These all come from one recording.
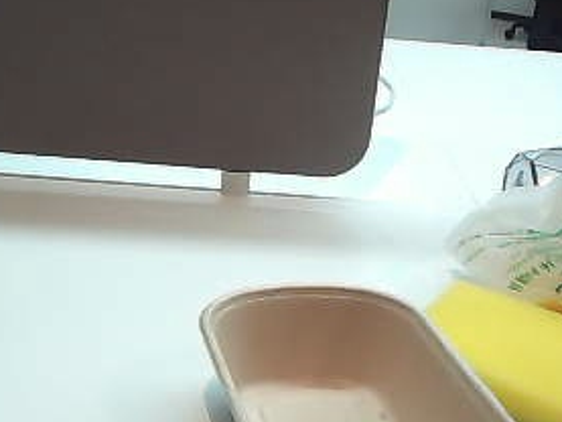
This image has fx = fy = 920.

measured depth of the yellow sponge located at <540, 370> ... 445 mm
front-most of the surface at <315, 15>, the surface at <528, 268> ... The surface at <528, 268>
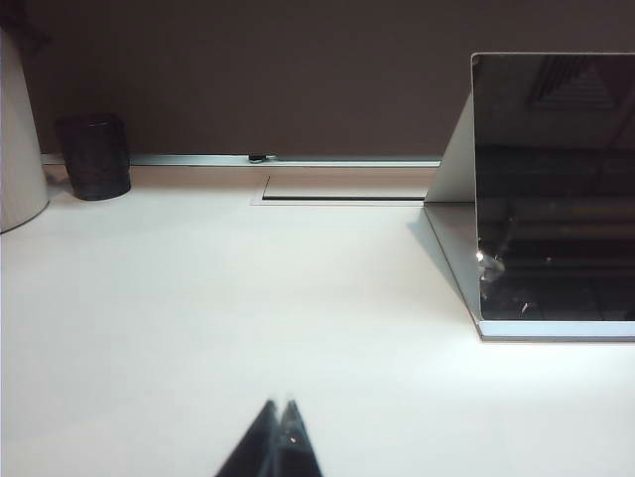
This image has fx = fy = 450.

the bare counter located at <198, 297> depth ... 408 mm
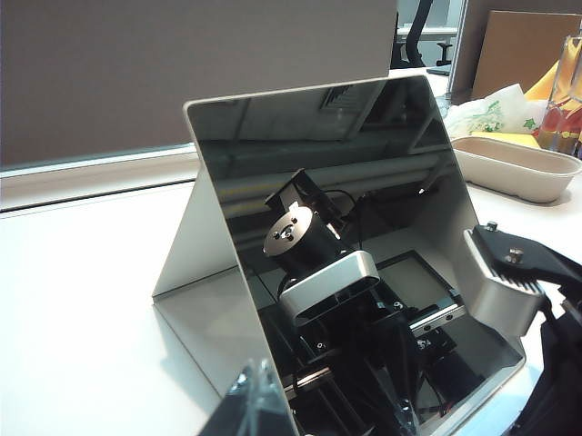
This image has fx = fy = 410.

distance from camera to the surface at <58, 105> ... 612 mm
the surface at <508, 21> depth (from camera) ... 885 mm
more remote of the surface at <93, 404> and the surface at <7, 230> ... The surface at <7, 230>
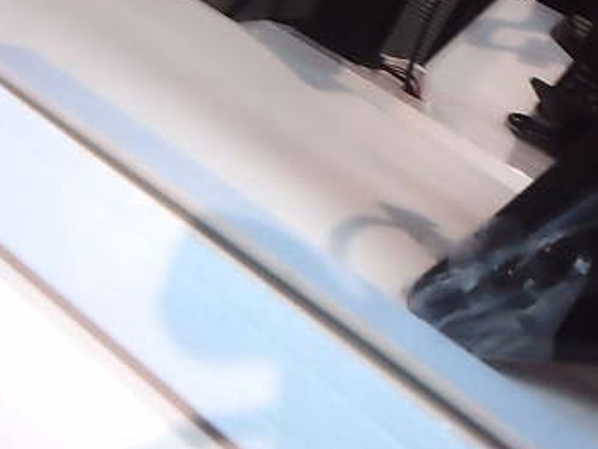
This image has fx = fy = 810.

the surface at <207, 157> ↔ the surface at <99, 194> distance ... 16 mm
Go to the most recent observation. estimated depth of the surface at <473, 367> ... 104 mm
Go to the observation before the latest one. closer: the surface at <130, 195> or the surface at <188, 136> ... The surface at <130, 195>
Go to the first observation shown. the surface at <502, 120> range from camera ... 1021 mm
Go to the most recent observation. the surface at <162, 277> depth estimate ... 111 mm
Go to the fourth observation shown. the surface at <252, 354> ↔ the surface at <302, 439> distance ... 12 mm
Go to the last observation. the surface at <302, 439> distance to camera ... 102 mm
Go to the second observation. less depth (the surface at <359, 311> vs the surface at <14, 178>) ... The surface at <359, 311>
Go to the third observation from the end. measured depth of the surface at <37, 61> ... 644 mm
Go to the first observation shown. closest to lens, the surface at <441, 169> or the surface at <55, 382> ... The surface at <55, 382>
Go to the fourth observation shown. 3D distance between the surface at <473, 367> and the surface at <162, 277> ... 42 mm
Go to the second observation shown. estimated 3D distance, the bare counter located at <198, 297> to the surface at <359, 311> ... 146 mm
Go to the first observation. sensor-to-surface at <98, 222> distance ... 652 mm
